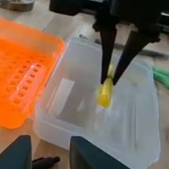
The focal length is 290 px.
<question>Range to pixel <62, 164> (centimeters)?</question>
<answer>29.1 cm.</answer>
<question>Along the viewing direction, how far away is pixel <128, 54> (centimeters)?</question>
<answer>36.9 cm.</answer>
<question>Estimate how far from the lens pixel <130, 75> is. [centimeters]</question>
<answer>46.7 cm.</answer>
